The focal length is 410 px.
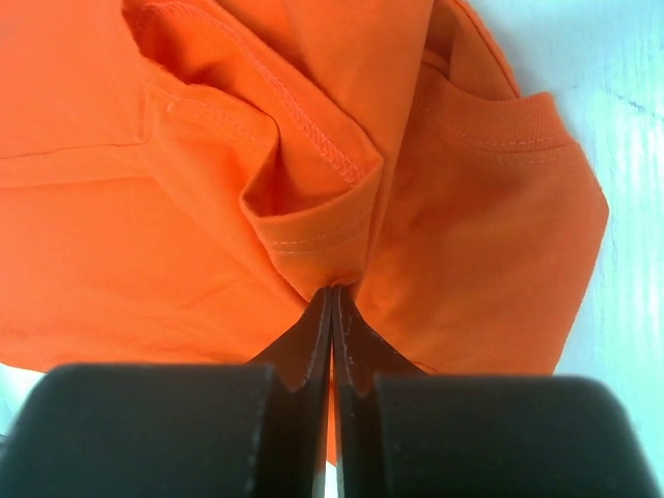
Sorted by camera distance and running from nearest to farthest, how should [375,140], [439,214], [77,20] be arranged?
[375,140] < [439,214] < [77,20]

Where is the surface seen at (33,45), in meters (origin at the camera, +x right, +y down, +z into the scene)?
(-0.206, -0.144, 0.277)

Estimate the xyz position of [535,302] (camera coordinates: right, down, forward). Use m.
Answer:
(0.084, 0.020, 0.166)

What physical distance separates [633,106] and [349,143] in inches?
3.97

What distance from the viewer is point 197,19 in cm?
17.9

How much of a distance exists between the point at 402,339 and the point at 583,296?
8.1cm

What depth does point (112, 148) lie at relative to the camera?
0.863 ft

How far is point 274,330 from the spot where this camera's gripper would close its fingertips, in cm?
10.7

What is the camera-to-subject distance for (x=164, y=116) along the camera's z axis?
199mm

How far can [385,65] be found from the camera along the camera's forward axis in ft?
0.453

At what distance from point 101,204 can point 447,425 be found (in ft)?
1.056

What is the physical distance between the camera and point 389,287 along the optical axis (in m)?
0.195

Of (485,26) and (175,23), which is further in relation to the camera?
(175,23)

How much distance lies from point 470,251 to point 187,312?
7.78 inches

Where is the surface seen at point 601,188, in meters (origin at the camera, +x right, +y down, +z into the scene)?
(0.098, -0.024, 0.146)

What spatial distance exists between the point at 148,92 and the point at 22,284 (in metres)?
0.294

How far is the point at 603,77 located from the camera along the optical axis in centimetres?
14.3

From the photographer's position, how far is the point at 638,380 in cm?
16.3

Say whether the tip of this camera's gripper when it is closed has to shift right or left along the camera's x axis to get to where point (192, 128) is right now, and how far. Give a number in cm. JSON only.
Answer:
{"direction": "left", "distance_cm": 6.6}

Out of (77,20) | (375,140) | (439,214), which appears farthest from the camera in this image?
(77,20)

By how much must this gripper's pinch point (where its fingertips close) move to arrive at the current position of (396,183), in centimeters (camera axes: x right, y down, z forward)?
(2.9, -4.9, 2.9)

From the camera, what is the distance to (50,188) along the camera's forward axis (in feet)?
1.049

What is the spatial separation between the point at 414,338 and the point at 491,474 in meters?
0.171

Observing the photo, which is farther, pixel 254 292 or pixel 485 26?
pixel 254 292

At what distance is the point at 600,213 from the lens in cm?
14.7

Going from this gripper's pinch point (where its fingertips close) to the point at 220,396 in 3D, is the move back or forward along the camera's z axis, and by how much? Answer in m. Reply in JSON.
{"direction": "back", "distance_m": 0.117}
